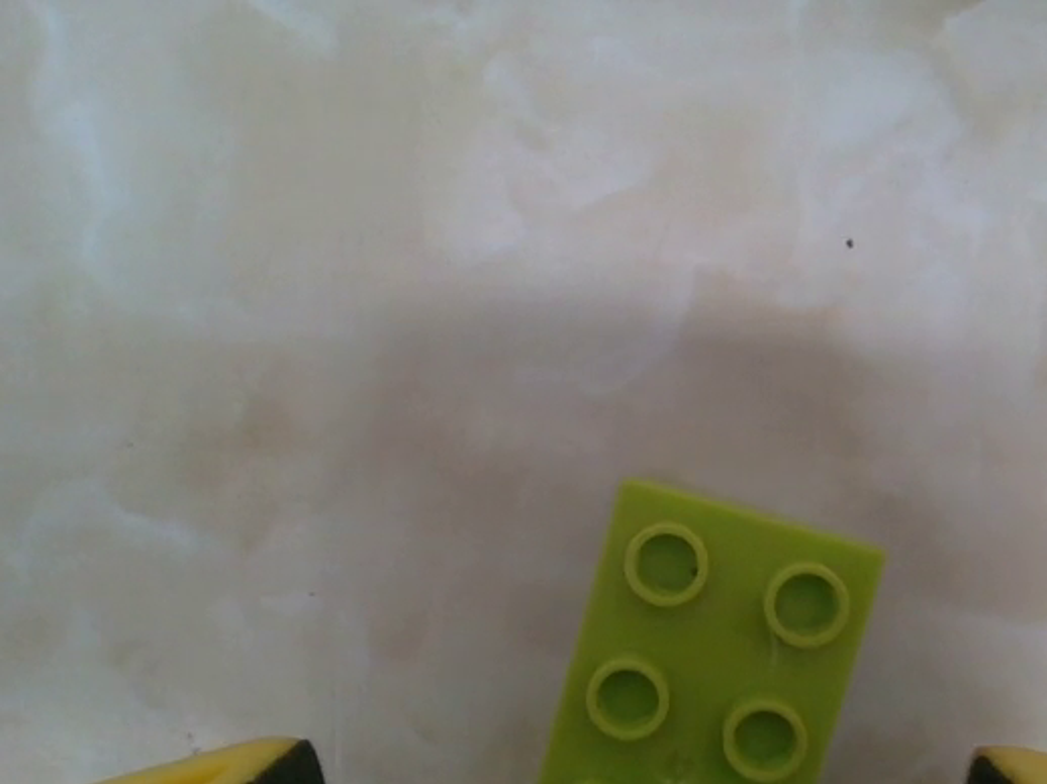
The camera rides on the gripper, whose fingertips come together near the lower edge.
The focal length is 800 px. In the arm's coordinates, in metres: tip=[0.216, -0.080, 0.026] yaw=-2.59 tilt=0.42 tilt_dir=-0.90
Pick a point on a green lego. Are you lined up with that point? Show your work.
Green lego: at (698, 728)
Spot straight below the gripper: (640, 781)
Gap right in the picture ≈ 0.006 m
Gap up in the picture ≈ 0.008 m
Picture right, in the arm's axes = (cos(yaw), sin(yaw)) = (cos(-2.59), sin(-2.59)) = (-0.852, -0.524)
Picture up, in the arm's axes = (-sin(yaw), cos(yaw)) = (0.524, -0.852)
Move = gap right × picture right + gap up × picture up = 0.006 × (-0.852, -0.524) + 0.008 × (0.524, -0.852) = (-0.001, -0.010) m
New position = tip + move = (0.216, -0.080) + (-0.001, -0.010) = (0.215, -0.090) m
Distance to move = √((-0.001)² + (-0.010)²) = 0.010 m
Lined up (within 0.02 m)? 0.010 < 0.02, so yes
